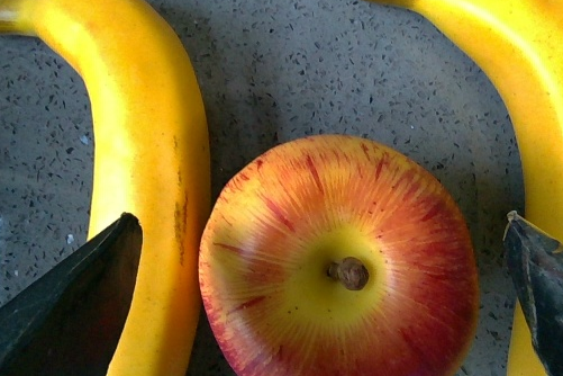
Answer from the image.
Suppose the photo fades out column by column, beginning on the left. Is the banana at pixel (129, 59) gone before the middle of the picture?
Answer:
yes
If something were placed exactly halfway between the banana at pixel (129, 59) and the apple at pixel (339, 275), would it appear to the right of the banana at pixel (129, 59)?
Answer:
yes
